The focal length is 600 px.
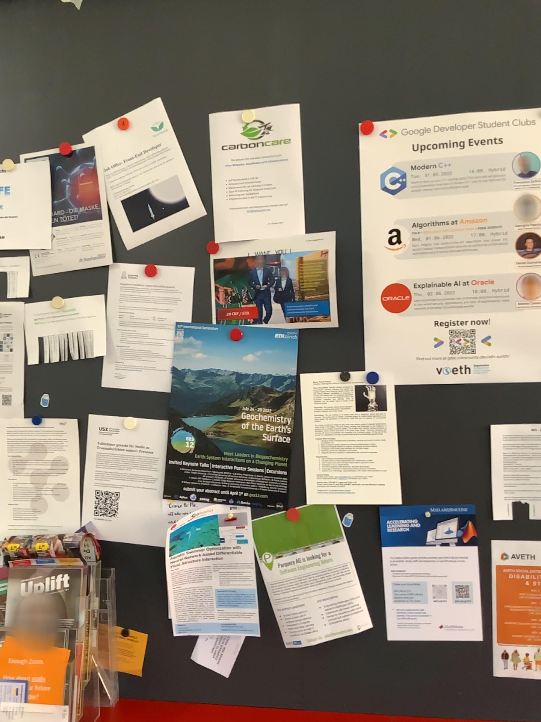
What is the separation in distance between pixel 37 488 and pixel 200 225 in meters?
0.75

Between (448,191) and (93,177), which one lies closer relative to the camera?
(448,191)

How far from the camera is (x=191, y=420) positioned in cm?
140

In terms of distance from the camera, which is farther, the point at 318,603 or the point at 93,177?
the point at 93,177

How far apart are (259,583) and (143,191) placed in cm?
95

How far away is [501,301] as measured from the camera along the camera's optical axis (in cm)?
129

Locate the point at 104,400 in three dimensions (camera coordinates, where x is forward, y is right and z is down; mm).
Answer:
(1437, -395, 113)

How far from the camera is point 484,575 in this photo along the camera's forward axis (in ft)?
4.27

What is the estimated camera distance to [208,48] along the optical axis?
139cm

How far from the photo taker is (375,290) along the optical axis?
4.37 feet

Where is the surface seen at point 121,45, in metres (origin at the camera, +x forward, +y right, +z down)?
(1.42, -0.35, -0.73)

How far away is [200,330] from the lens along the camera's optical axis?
1.40 m

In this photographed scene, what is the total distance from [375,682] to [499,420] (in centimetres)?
65

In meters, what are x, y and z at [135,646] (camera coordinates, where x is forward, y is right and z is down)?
(1.43, -0.32, 0.70)

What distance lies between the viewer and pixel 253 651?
1.38 m

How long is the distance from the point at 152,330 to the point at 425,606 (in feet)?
2.87

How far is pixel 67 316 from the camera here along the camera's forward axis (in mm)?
1452

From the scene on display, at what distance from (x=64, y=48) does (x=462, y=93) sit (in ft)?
3.08

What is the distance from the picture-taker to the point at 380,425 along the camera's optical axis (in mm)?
1336

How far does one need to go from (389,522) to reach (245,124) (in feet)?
3.13

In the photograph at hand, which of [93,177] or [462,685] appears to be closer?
[462,685]
